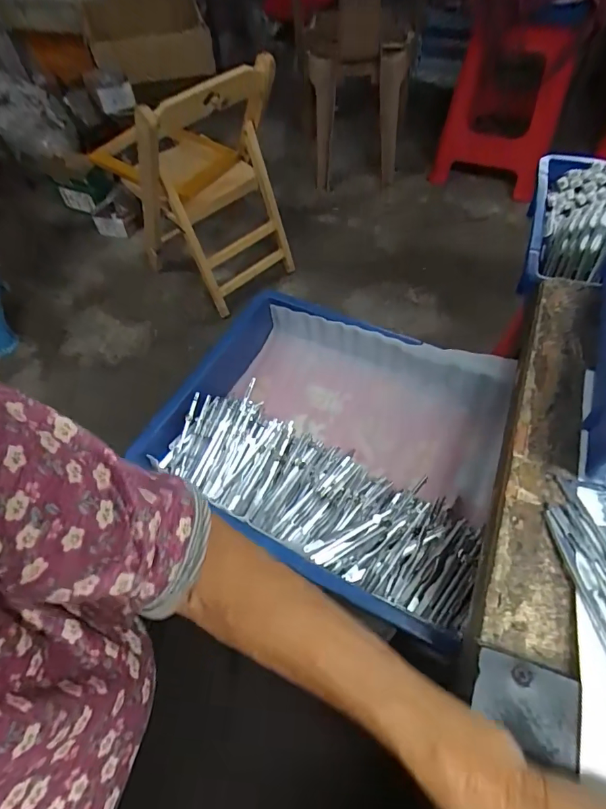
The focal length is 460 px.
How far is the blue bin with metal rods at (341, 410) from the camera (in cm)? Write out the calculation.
Edges: (151, 419), (487, 518)
True size ≈ 39.0 cm
Size in pixels = sqrt((487 - 151)^2 + (518 - 419)^2) = 350 px
Depth = focal length * true size / size in pixels = 460 * 39.0 / 350 = 51.3 cm
